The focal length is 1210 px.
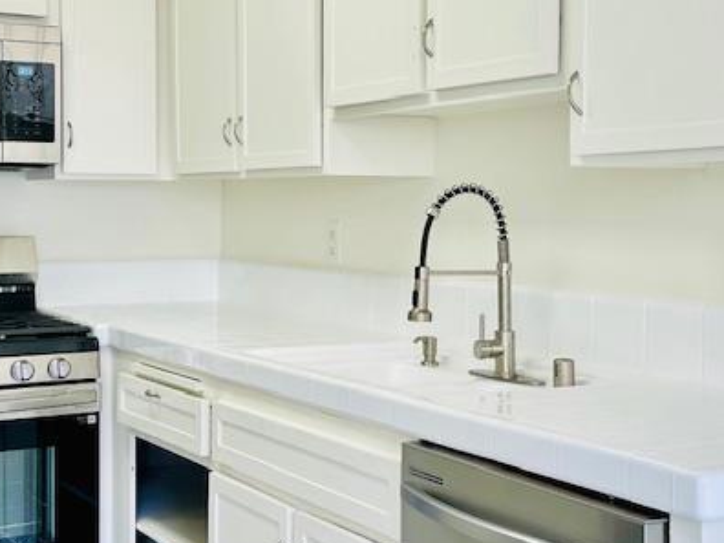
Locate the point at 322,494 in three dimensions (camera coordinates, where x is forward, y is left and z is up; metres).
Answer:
(2.30, 0.07, -0.42)

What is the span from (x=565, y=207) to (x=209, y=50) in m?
1.31

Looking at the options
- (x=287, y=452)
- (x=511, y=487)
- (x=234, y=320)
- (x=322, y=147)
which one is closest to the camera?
(x=511, y=487)

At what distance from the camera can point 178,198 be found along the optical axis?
4079 millimetres

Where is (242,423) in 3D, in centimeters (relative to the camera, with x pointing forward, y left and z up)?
(259, 26, -32)

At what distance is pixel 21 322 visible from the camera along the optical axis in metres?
3.37

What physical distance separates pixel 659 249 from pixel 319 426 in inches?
29.1

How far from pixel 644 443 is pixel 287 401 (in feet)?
3.06

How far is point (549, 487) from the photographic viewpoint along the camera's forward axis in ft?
5.69

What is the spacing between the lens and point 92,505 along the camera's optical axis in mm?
3248

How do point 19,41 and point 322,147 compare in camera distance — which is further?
point 19,41

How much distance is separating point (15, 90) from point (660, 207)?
1.93m

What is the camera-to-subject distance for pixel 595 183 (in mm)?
2516

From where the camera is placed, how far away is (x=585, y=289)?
2.54 meters

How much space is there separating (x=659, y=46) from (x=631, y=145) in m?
0.17

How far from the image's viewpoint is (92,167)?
3594mm

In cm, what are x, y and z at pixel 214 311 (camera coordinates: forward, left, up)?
(371, 45, -12)

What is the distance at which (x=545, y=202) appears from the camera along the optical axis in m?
2.65

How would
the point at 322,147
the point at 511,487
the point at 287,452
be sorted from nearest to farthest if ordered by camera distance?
the point at 511,487
the point at 287,452
the point at 322,147

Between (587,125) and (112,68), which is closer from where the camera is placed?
(587,125)

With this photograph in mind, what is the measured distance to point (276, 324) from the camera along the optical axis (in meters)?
3.36

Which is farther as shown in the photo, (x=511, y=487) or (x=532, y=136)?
(x=532, y=136)

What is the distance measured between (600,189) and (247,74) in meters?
1.14
